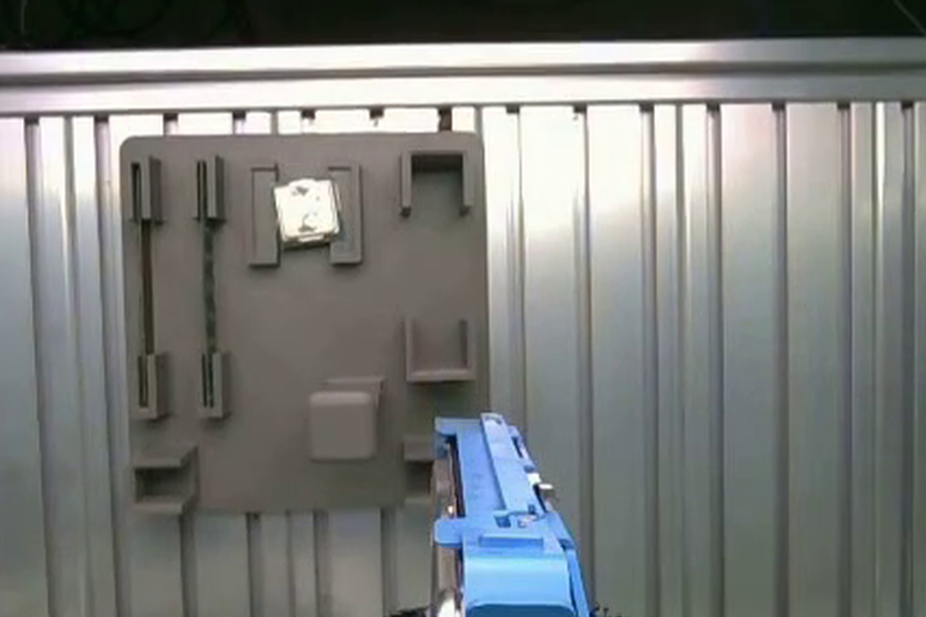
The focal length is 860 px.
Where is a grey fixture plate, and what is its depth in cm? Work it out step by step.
Pixel: (301, 324)
Edges: (302, 136), (310, 512)
Apparent size = sqrt((310 - 302)^2 + (512 - 136)^2) = 376 px
True size ≈ 21.6 cm
Depth = focal length * true size / apparent size = 860 * 21.6 / 376 = 49.4 cm
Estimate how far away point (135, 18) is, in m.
1.302
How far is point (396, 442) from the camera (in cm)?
50.2
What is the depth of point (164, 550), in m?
0.506
